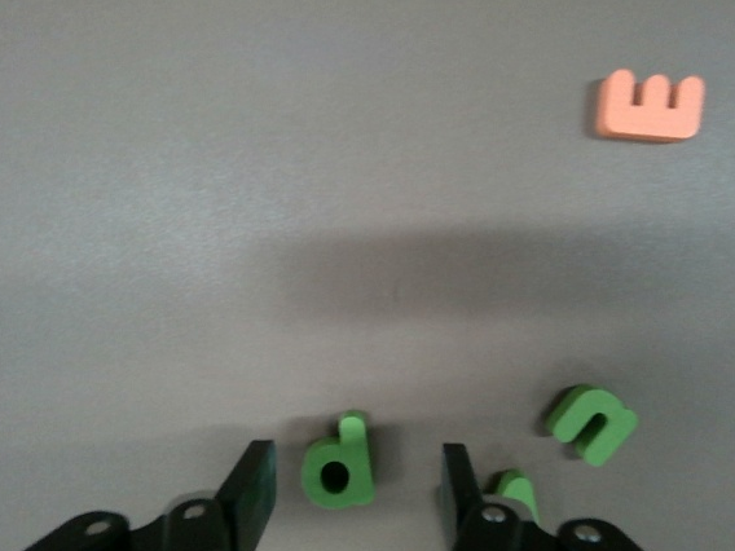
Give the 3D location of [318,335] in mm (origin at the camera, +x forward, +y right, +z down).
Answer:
(177, -17, 21)

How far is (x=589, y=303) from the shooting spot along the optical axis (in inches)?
6.90

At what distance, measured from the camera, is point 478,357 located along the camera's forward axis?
0.580ft

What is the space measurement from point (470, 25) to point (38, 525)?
233 millimetres

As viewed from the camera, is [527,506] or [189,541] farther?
[527,506]

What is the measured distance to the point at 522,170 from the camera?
172 mm

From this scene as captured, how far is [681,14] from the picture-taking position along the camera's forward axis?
0.17m

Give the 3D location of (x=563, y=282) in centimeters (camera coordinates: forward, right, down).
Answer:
(17.5, 7.0, 0.3)

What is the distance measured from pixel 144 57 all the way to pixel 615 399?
7.78 inches

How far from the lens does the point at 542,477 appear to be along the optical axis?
0.18 meters

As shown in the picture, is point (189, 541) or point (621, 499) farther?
point (621, 499)

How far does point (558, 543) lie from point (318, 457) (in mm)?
89

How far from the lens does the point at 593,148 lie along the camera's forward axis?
172mm

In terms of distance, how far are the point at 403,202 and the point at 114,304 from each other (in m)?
0.11

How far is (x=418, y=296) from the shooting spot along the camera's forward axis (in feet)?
0.58

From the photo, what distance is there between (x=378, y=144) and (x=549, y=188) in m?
0.06

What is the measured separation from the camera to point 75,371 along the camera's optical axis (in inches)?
7.00

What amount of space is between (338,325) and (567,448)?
0.10 meters

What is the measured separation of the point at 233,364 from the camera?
17.7cm

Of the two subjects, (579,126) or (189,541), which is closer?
(189,541)

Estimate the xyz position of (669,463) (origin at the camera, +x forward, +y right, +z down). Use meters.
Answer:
(0.179, 0.113, 0.070)
